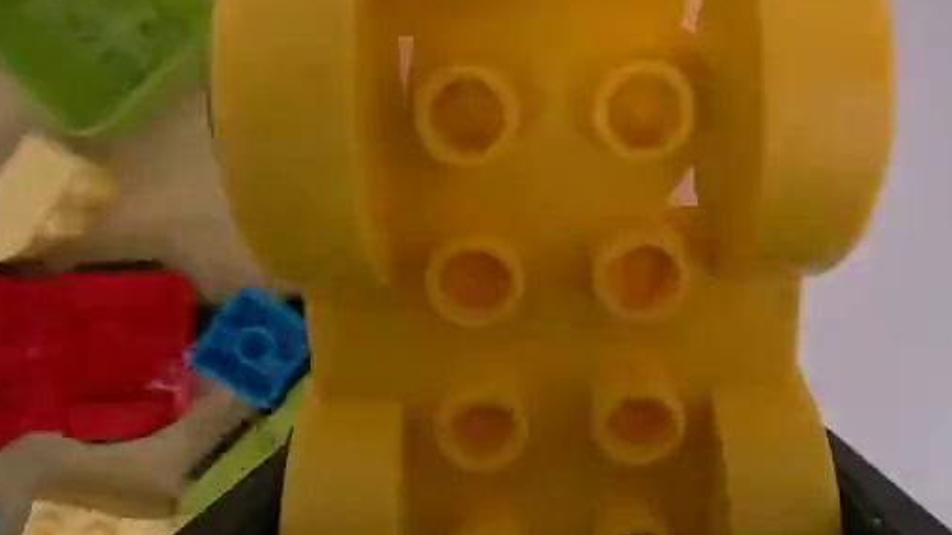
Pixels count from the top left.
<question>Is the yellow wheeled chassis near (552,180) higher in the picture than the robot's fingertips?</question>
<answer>yes</answer>
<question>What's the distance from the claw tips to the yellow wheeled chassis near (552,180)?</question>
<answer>roughly 1.7in</answer>
